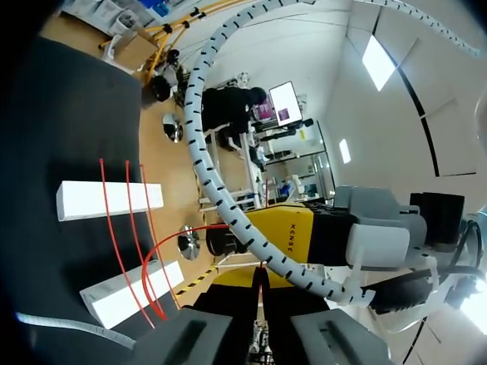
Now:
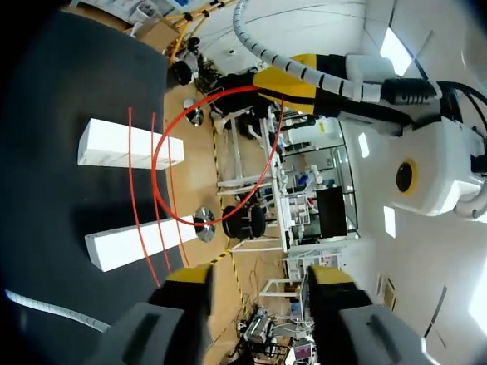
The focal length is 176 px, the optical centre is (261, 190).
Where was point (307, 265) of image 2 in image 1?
hidden
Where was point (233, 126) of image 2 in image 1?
[214, 140]
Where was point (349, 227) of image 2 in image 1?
hidden
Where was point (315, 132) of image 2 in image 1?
[296, 140]
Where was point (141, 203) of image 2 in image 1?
[124, 249]
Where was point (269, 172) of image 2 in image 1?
[251, 188]
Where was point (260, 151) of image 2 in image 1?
[241, 162]
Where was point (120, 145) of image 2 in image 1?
[96, 204]
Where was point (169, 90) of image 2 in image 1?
[147, 107]
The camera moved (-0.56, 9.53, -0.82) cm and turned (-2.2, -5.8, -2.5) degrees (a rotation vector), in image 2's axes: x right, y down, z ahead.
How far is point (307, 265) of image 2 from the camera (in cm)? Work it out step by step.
Same point in image 1: hidden, so can't triangulate
Depth by eye ≈ 424.1 cm
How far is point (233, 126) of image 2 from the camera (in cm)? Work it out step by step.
Same point in image 1: (214, 140)
Lens distortion: small
With the camera's turn undone = (214, 140) rotated by (2.2, 5.8, 2.5) degrees = (235, 132)
Disparity in y = 132 − 126 = 6 px, too small to triangulate
Depth by eye ≈ 243.5 cm
